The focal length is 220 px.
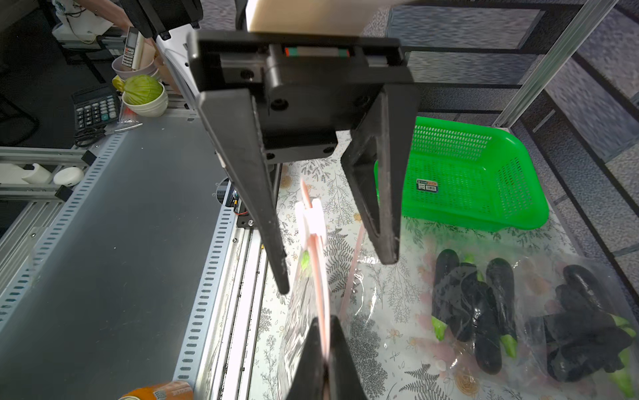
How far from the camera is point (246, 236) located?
20.15 inches

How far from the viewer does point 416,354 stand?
1.340 feet

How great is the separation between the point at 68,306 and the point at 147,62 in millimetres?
638

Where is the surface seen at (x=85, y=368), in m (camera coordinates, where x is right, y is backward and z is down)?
(-0.406, -0.382, 0.265)

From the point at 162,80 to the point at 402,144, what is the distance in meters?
0.851

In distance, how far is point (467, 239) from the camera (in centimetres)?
52.5

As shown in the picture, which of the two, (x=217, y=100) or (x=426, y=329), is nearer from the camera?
(x=217, y=100)

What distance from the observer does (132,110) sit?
25.18 inches

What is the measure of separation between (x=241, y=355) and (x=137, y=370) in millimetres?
175

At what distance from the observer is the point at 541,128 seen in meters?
0.638

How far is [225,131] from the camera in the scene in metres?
0.094

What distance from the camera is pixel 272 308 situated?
43.6 cm

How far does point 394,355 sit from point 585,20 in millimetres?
812

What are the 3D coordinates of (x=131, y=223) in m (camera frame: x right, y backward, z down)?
(-0.444, -0.518, 0.046)

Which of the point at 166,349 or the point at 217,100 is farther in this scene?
the point at 166,349

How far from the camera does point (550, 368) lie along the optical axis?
0.392 metres

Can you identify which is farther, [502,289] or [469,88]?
[469,88]

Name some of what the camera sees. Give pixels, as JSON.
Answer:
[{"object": "pink zipper strip", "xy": [319, 276]}, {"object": "white slider", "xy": [313, 216]}]
